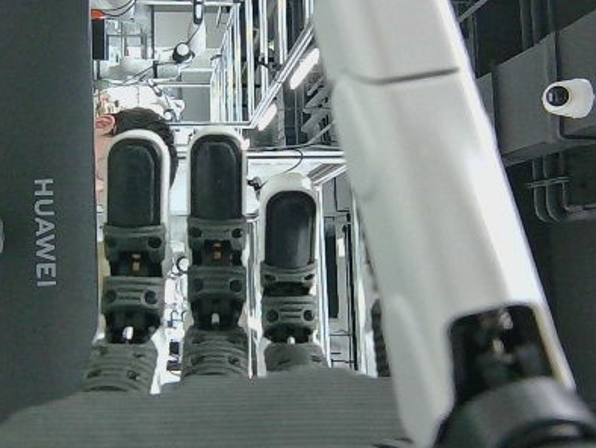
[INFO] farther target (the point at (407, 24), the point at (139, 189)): The point at (139, 189).
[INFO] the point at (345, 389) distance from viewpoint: 6 inches.
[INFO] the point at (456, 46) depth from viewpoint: 5 inches.
